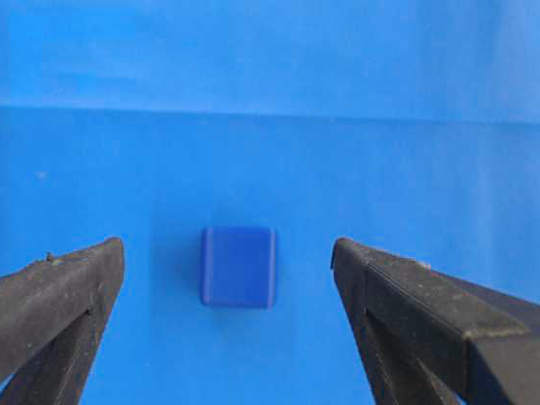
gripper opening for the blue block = 37mm.
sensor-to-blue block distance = 312mm.
